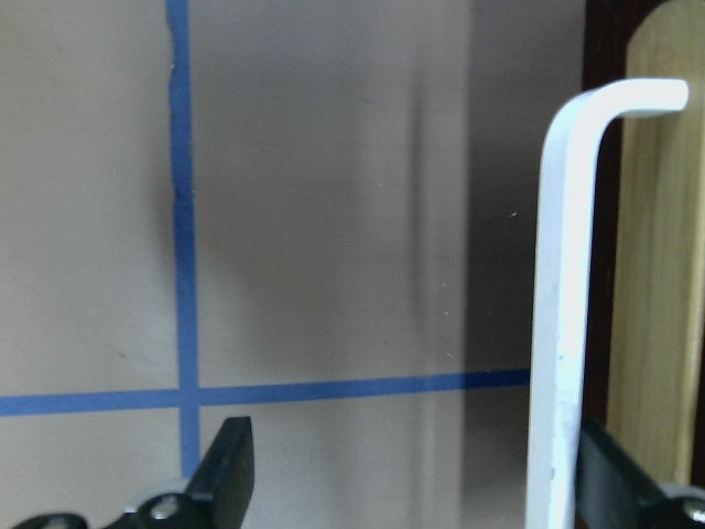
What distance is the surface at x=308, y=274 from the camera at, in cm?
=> 27
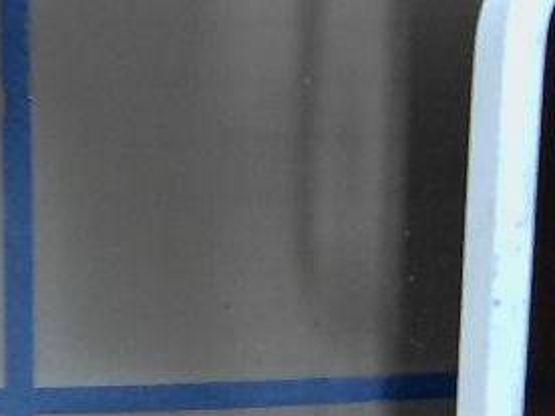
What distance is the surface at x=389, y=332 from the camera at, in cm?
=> 36
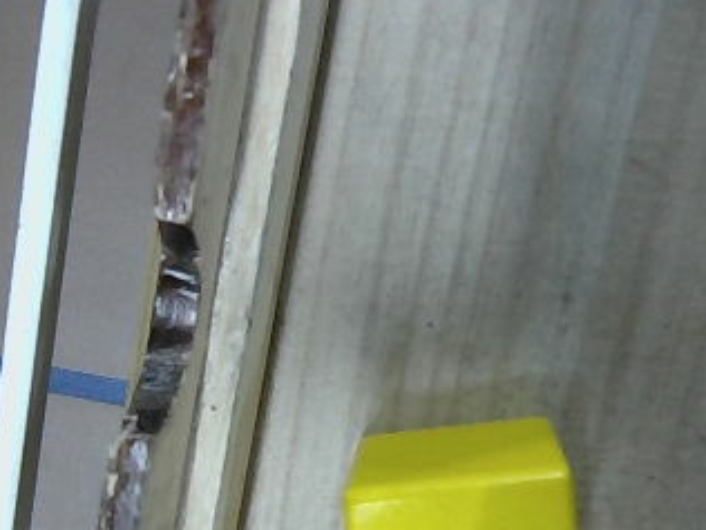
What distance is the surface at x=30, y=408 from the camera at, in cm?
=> 23
